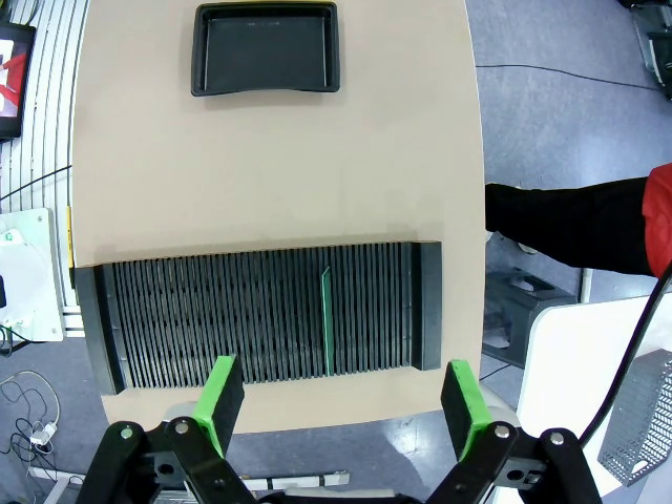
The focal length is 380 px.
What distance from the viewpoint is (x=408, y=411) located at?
553 millimetres

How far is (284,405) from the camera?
1.694 ft

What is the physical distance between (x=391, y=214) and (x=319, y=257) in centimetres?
11.7

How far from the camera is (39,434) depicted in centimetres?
121.5

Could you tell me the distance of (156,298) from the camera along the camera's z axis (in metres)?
0.450

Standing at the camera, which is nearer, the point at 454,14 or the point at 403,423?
the point at 454,14

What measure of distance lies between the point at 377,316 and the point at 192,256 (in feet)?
0.835

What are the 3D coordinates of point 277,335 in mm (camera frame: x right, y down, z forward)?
(-75, 96, 483)

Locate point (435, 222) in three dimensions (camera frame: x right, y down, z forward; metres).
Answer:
(0.143, -0.057, 0.522)

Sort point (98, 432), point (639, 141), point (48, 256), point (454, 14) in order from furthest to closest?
point (639, 141) > point (98, 432) > point (48, 256) > point (454, 14)

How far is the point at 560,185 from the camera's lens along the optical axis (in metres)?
1.517

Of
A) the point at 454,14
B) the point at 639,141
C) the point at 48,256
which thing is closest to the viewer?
the point at 454,14

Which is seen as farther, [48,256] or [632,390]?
[632,390]

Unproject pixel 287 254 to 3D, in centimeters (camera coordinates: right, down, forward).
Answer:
(-6.0, -1.0, 47.2)

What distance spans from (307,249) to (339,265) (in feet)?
0.153

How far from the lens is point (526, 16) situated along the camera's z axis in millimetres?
1385

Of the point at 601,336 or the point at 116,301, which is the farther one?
the point at 601,336

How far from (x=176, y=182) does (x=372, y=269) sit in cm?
28.2

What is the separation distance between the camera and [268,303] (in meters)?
0.475

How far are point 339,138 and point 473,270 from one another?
0.275 m

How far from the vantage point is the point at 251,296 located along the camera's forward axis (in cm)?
47.1

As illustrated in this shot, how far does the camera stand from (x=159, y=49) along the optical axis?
0.426 meters

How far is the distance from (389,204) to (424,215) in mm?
55
